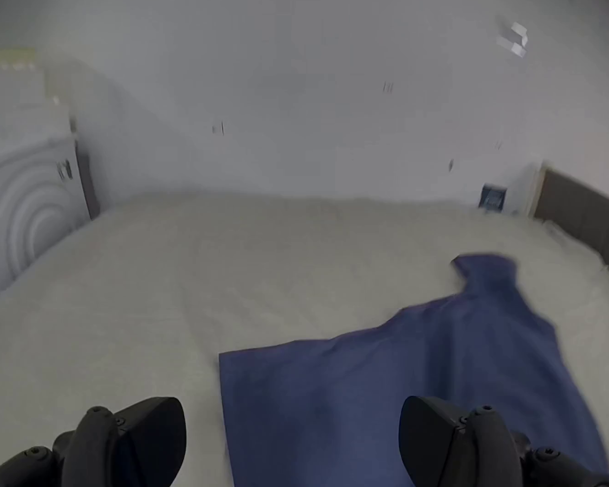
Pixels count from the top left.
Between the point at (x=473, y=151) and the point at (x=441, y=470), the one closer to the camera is the point at (x=441, y=470).
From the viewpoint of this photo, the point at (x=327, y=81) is 86.5 centimeters away.
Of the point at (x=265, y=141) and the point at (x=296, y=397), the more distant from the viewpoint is the point at (x=265, y=141).
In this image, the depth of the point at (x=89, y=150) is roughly 84.5 centimeters.
